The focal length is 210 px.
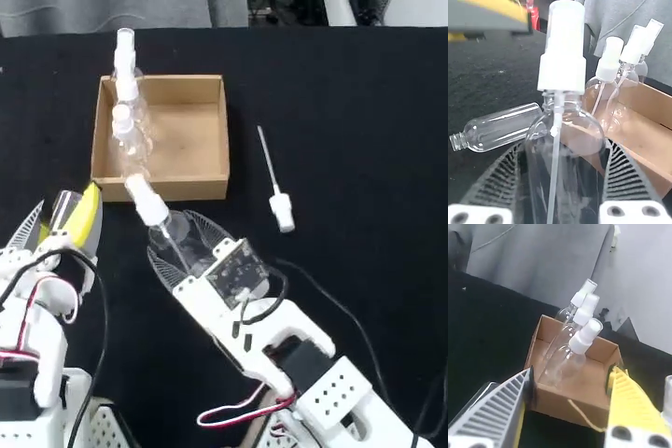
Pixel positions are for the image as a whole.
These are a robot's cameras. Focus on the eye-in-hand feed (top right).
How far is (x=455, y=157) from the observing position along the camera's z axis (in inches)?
10.11

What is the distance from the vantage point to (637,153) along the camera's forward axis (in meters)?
0.27

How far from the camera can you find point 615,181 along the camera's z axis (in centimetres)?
9.6

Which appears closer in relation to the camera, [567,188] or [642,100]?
[567,188]

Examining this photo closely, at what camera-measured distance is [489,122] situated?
0.863ft

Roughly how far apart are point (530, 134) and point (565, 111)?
25 mm

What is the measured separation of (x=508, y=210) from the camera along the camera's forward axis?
3.22 inches

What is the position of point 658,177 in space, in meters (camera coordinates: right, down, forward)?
(0.097, 0.064, 0.206)

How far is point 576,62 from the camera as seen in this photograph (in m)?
0.11

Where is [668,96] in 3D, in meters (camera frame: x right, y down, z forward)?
(0.152, -0.021, 0.295)

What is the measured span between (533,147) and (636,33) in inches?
7.71

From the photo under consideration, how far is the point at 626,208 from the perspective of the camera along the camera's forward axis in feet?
0.26

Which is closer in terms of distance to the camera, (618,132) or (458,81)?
(618,132)

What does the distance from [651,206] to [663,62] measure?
0.63m

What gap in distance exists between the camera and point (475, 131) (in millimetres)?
256

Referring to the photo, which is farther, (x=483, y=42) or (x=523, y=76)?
(x=483, y=42)

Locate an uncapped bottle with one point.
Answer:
[495,128]

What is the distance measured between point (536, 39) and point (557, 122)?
1.521 ft
